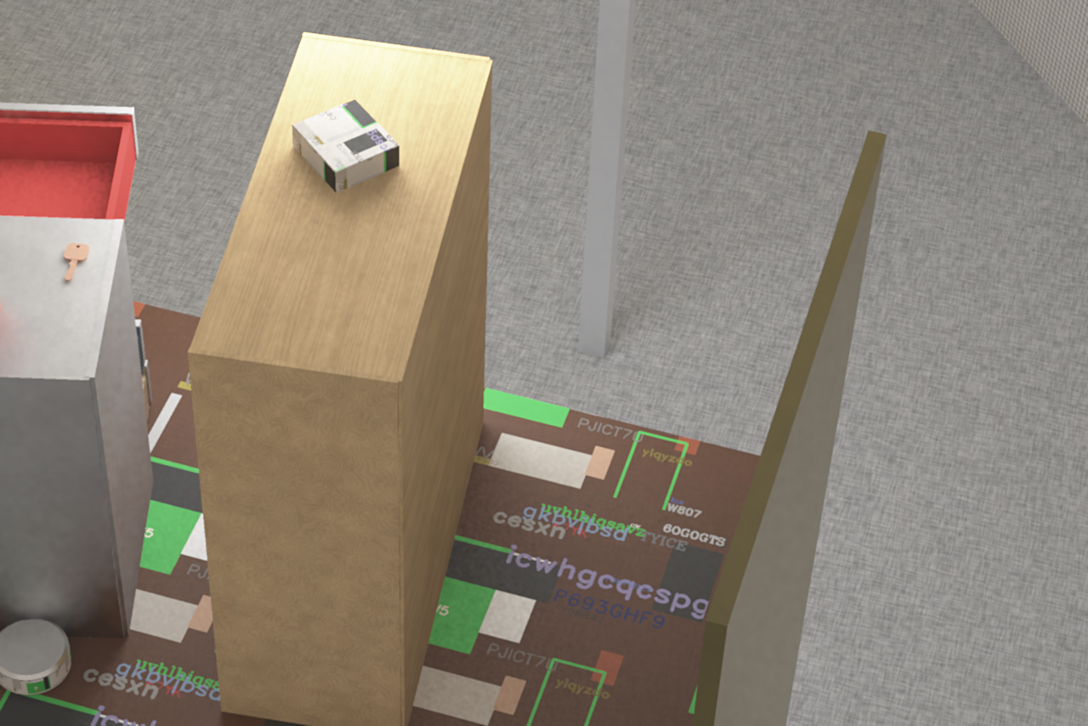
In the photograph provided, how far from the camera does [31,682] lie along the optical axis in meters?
2.876

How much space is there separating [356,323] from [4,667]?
0.664 meters

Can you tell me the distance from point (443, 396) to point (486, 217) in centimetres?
25.3

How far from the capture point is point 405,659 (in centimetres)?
278.5

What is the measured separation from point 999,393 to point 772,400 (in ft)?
1.214

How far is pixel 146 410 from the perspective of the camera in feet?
10.361

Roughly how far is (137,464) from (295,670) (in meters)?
0.331

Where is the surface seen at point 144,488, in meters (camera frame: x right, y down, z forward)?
(-0.461, 0.145, 3.045)

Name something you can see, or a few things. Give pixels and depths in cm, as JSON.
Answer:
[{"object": "box", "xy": [345, 145], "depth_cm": 264.0}]

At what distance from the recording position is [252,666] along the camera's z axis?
2.821m

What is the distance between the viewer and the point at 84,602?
9.540 feet

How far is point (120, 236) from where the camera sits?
278.9cm

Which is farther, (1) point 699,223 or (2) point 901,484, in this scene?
(1) point 699,223

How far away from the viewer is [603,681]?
2.936m

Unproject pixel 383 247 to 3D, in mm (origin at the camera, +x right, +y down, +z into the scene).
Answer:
(-157, -113, 2582)

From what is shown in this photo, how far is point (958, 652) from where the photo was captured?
3.887 m

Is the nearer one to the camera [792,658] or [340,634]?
[340,634]

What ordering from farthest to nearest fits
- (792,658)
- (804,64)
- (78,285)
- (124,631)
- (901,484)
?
(804,64) → (901,484) → (792,658) → (124,631) → (78,285)
